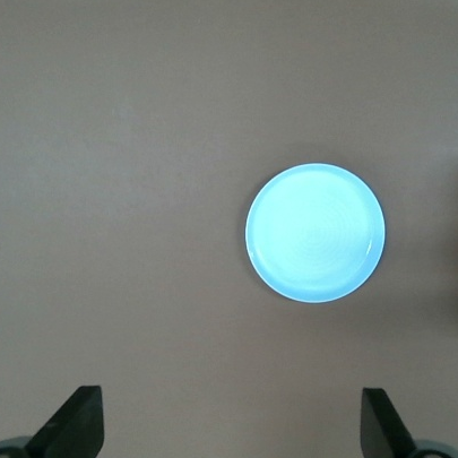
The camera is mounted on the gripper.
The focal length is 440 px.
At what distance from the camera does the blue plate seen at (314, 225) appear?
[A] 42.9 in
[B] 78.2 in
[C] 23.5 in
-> [C] 23.5 in
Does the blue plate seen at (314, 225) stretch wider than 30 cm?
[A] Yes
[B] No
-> [B] No
